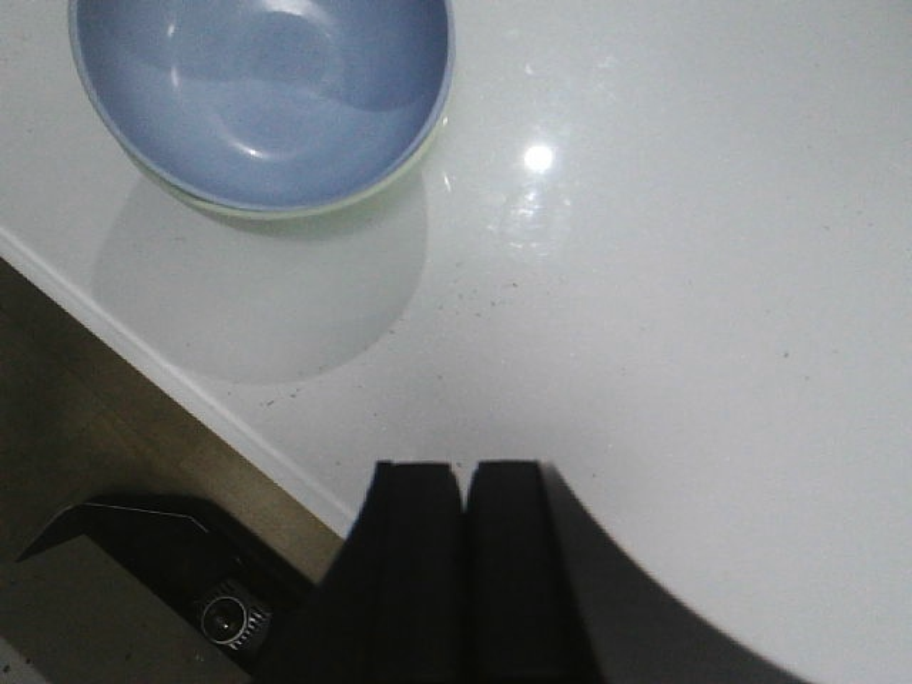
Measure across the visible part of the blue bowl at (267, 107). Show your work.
Real span ~ 12.4 cm
Edge pixels: (96, 108), (442, 108)
Span in pixels = 442 - 96 = 346 px
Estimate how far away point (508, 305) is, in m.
0.31
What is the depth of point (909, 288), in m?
0.32
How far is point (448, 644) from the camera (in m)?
0.07
